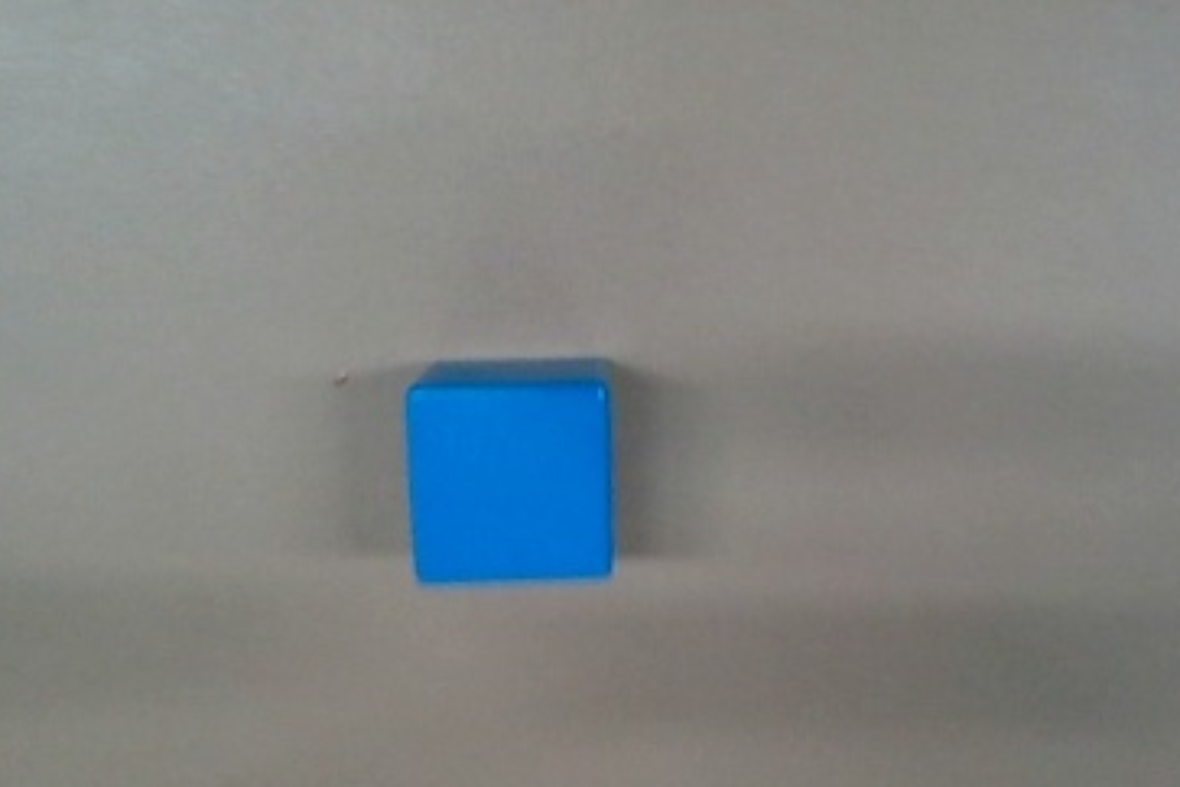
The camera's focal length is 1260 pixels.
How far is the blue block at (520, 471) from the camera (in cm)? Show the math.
Physical span ≈ 4.8 cm
Opposite edges: (411, 474), (610, 469)
Span in the image = √((610 - 411)² + (474 - 469)²) = 199 px
Depth = focal length · physical span / span in the image = 1260 · 4.8 / 199 = 30.4 cm
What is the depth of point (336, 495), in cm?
35.5
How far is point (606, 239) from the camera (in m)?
0.346
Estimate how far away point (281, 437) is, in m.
0.350
